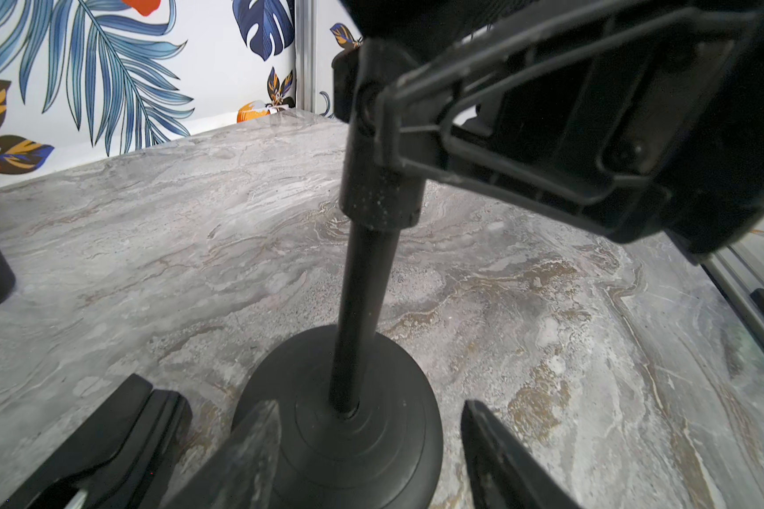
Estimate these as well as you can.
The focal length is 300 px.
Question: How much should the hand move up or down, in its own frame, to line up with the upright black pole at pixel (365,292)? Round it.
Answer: up by 0.03 m

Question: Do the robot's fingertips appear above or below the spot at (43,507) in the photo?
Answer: above

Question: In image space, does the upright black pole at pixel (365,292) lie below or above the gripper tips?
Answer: above

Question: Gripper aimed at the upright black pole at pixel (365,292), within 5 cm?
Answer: yep

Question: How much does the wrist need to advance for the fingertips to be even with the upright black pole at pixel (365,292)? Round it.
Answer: approximately 0.02 m

